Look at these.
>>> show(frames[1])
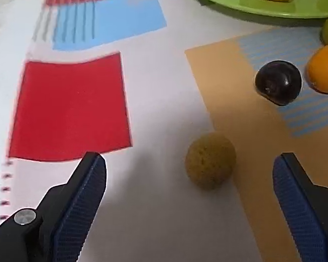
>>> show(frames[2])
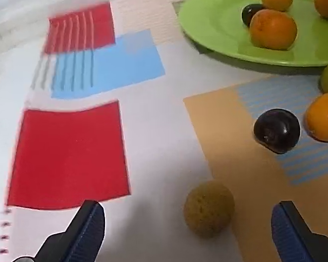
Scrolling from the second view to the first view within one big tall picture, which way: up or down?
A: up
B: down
B: down
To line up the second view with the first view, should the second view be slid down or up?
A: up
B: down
A: up
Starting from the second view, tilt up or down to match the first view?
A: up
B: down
B: down
